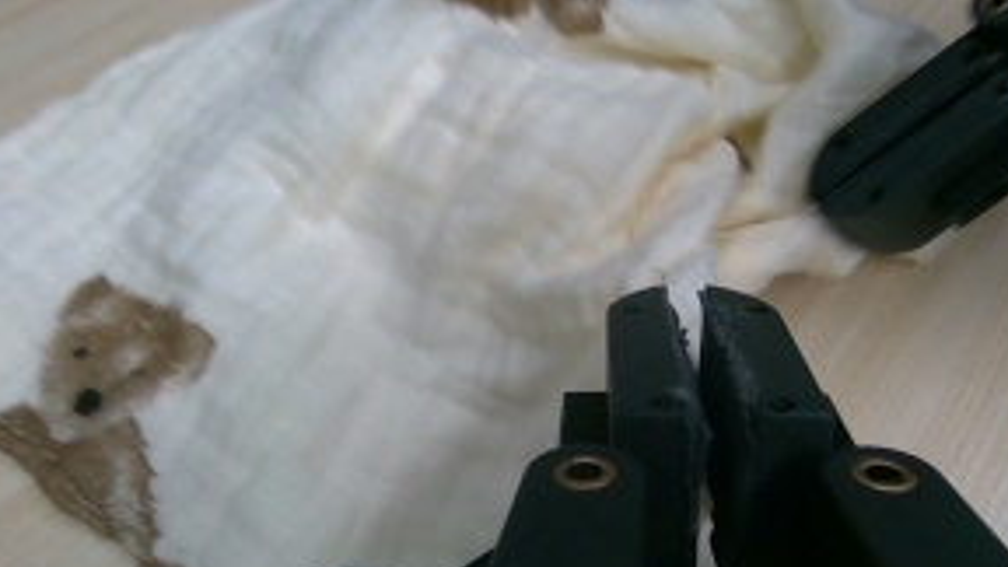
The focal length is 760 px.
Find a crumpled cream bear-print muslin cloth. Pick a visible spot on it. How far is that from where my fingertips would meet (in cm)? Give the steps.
Where the fingertips would meet: pixel (688, 348), depth ≈ 11.2 cm
Crumpled cream bear-print muslin cloth: pixel (404, 236), depth ≈ 16.5 cm
Ahead = object depth - fingertip depth = 16.5 - 11.2 = 5.3 cm
Right of the fingertips ≈ -5.7 cm
Down from the fingertips ≈ -2.1 cm
Distance = √(ahead² + right² + down²) = √(5.3² + (-5.7)² + (-2.1)²) = 8.1 cm
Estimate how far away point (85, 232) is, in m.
0.163
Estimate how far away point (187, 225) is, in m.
0.167
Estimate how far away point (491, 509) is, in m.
0.141
